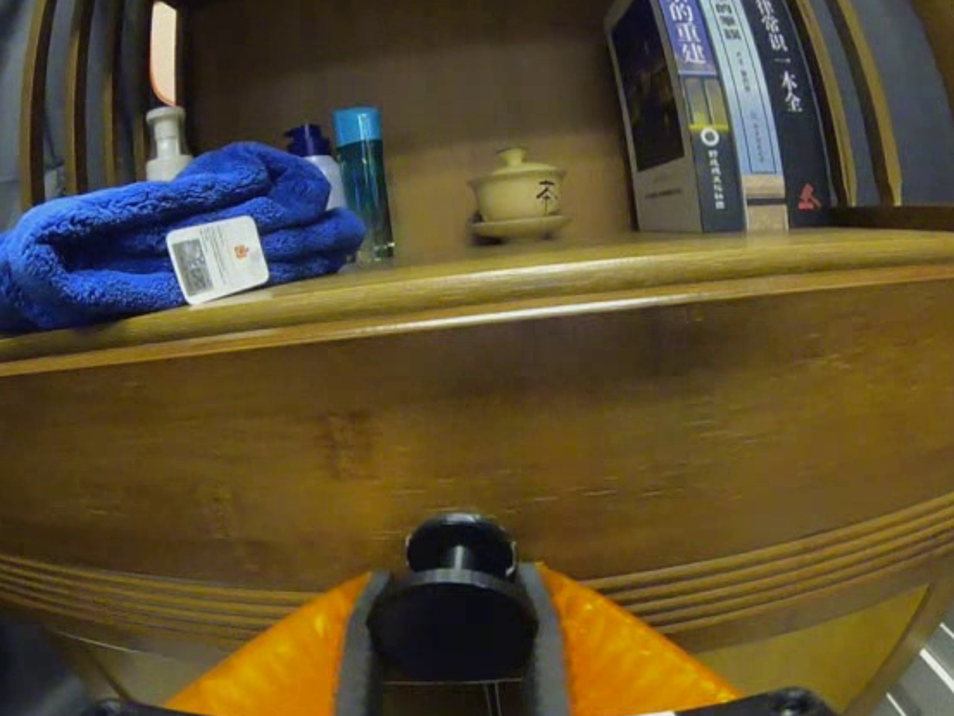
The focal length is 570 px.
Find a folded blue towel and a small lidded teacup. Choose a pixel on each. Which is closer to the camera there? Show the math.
Folded blue towel: pixel (145, 240), depth ≈ 20.3 cm
Small lidded teacup: pixel (518, 194), depth ≈ 45.7 cm
Depths: 20.3 < 45.7
Closer to the camera: folded blue towel
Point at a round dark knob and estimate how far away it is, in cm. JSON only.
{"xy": [456, 611], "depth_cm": 10.9}
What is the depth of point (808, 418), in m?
0.138
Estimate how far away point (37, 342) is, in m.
0.186
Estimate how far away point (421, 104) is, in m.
0.533
